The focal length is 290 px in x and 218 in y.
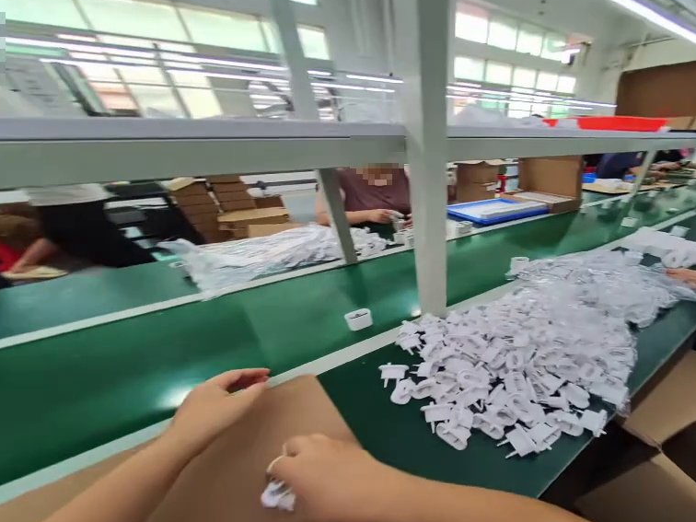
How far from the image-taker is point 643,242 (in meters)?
0.734

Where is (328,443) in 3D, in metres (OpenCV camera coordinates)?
(-0.024, 0.268, 0.318)

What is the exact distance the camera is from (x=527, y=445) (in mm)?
271

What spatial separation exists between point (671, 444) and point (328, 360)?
98.5 centimetres

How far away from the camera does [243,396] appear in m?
0.412

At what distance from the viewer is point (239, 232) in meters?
2.998

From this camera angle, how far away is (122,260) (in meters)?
2.425

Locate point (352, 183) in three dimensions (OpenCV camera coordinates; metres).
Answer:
(0.032, -0.409, 1.264)

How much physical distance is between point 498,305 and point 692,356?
0.528 meters

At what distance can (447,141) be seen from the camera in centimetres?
38.0

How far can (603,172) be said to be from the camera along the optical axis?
6.711 ft

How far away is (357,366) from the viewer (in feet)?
1.627

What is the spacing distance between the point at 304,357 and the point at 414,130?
51.3 centimetres

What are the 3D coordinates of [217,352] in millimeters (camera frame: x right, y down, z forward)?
(-236, 238, 648)

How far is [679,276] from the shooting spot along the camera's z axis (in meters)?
0.481

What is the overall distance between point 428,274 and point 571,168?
1.252 meters
